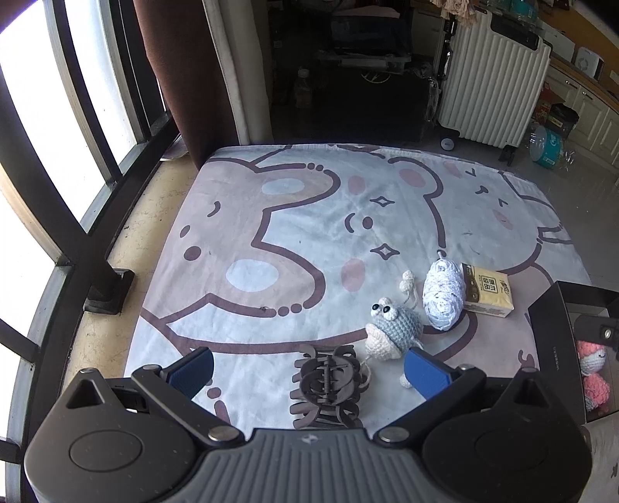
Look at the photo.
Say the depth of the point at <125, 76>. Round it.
0.32 m.
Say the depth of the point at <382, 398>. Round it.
0.26 m.
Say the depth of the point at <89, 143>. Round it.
0.30 m.
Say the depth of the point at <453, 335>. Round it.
0.29 m.
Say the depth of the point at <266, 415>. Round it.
0.25 m.
